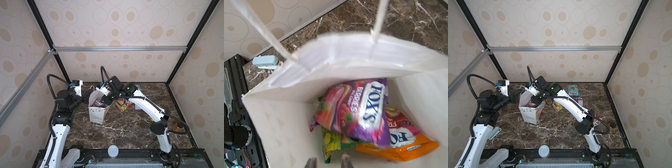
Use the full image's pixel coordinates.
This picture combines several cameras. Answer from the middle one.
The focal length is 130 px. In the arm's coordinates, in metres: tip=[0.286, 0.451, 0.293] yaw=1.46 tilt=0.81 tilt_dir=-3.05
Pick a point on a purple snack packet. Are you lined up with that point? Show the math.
Purple snack packet: pixel (359, 112)
Where the gripper would land if it went straight down: (342, 148)
Offset right in the image ≈ 0.031 m
Offset up in the image ≈ 0.050 m
Image right, in the arm's axes = (cos(yaw), sin(yaw)) = (cos(1.46), sin(1.46)) = (0.111, 0.994)
Image up, in the arm's axes = (-sin(yaw), cos(yaw)) = (-0.994, 0.111)
Move = offset right * image right + offset up * image up = 0.031 * (0.111, 0.994) + 0.050 * (-0.994, 0.111) = (-0.046, 0.036) m
Target = tip + move = (0.286, 0.451) + (-0.046, 0.036) = (0.240, 0.487) m
Length of the move = sqrt((-0.046)^2 + 0.036^2) = 0.058 m
Lined up (within 0.02 m)? 0.058 >= 0.02, so no
